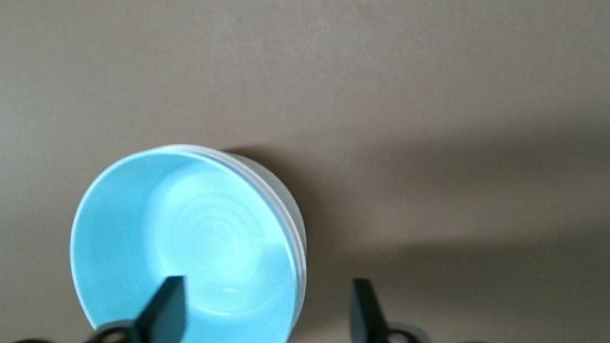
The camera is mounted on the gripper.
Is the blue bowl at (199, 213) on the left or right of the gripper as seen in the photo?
left
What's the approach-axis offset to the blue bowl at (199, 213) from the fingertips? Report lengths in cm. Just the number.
7.6
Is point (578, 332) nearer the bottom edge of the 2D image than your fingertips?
yes
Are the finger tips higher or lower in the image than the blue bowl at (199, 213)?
lower
